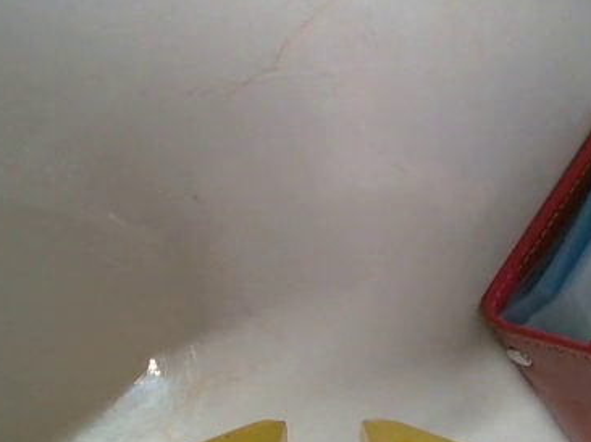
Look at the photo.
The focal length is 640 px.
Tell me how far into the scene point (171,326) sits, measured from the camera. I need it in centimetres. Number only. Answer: 10.5
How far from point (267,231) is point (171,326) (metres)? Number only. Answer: 0.023
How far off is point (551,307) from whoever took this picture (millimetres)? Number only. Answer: 151
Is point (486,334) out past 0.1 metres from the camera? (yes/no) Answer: yes
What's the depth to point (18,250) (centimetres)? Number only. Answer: 8.9
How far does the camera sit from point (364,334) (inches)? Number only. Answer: 5.2
